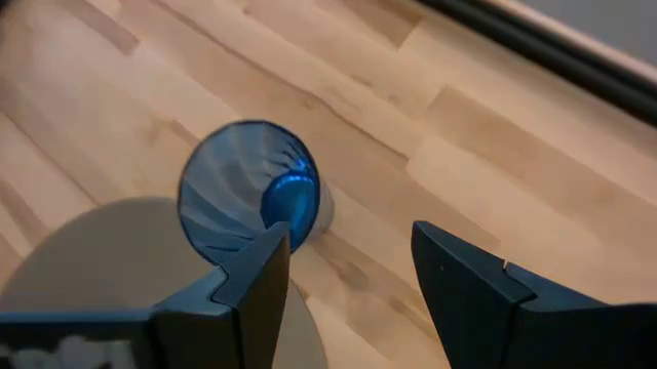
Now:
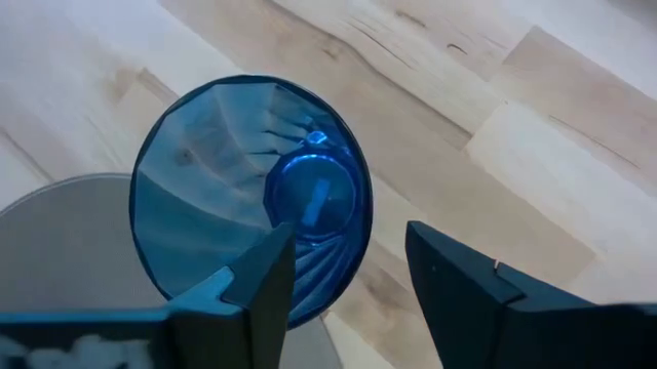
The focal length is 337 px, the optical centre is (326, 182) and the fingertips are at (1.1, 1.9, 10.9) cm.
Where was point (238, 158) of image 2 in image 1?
[244, 180]
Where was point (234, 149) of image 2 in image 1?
[242, 173]
